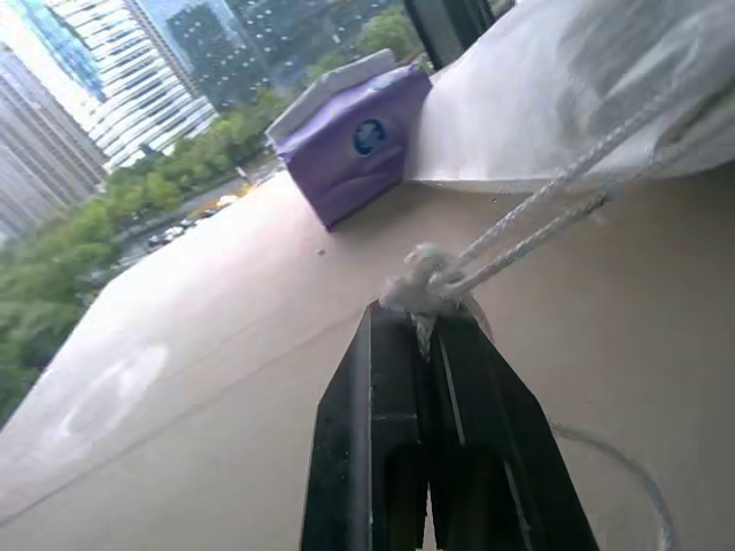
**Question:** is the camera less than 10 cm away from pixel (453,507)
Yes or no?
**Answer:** Yes.

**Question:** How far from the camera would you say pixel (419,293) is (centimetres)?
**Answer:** 8.2

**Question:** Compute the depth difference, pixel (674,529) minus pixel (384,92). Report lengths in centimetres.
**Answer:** -22.5

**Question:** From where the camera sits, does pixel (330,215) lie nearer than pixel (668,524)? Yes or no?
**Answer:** No.

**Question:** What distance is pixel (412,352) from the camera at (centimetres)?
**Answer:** 7.3

